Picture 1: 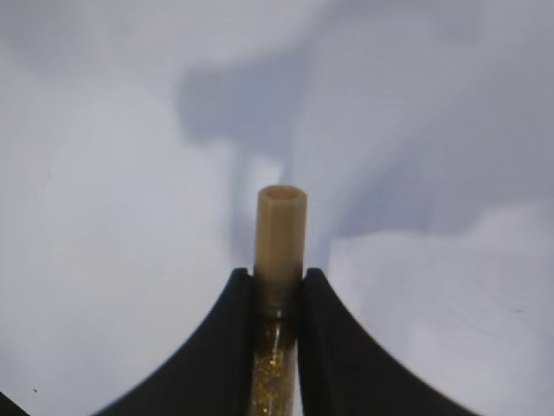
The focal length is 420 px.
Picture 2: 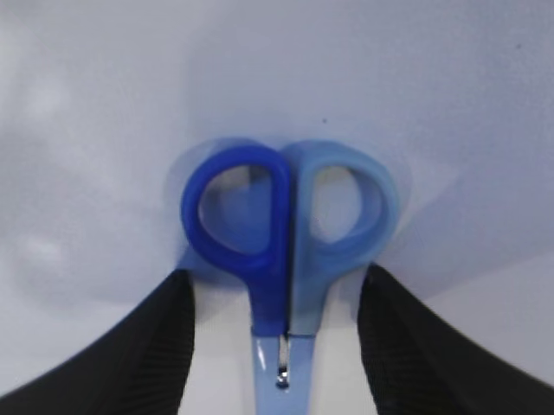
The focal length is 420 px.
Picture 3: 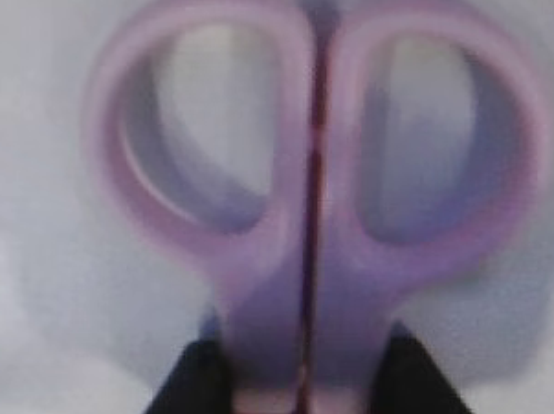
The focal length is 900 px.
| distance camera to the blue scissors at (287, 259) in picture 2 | 11.0 centimeters |
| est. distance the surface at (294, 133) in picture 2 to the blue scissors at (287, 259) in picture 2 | 3.3 centimeters |
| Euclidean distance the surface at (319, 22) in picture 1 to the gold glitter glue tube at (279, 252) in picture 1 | 6.9 centimeters |
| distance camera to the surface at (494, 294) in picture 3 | 10.8 centimeters |
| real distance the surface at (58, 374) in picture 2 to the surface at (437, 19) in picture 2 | 9.7 centimeters |
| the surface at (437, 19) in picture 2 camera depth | 8.9 centimeters |
